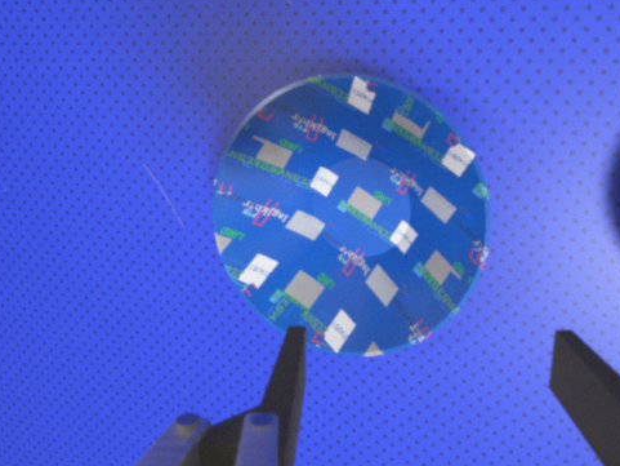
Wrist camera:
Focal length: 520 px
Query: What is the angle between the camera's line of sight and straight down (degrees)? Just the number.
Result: 23
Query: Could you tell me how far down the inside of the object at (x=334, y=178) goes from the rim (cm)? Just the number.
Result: 4.5
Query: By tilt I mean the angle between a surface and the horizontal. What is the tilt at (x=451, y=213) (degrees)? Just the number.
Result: 44
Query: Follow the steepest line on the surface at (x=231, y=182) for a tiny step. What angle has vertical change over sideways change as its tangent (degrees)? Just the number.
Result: 47
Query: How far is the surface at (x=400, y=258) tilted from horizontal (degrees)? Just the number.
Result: 43
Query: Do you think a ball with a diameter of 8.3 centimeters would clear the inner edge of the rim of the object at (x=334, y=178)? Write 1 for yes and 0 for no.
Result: 1
